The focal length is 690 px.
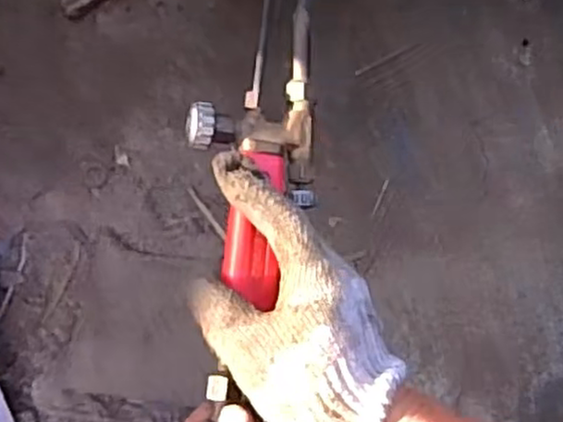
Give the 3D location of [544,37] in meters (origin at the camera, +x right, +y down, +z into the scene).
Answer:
(0.261, -0.173, 0.649)

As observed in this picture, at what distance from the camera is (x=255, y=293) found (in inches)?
15.98

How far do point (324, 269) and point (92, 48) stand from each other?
0.405 meters

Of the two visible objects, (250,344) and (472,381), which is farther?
(472,381)

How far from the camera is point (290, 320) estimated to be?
36.0cm

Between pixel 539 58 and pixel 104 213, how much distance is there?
17.27 inches

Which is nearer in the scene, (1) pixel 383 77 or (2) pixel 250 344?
(2) pixel 250 344

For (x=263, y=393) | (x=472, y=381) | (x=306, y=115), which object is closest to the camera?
(x=263, y=393)

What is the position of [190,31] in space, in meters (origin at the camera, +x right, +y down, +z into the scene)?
(-0.080, -0.167, 0.668)

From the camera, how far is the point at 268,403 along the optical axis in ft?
1.174

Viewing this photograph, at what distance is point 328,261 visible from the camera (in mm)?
371

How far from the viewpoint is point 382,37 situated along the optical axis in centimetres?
66.7

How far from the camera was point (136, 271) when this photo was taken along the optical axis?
0.666 m

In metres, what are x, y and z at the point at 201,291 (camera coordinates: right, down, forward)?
(-0.040, 0.043, 0.389)

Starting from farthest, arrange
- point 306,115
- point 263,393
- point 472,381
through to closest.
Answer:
point 472,381
point 306,115
point 263,393

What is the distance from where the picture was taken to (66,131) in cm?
68.3

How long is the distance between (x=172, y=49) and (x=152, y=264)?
199mm

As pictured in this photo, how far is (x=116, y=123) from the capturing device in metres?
0.678

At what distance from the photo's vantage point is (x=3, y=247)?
67.6 centimetres

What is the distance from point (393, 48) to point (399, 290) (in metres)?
0.235

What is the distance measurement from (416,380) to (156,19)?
0.412 m

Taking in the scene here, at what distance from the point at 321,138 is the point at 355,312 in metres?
0.329

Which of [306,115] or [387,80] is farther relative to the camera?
[387,80]
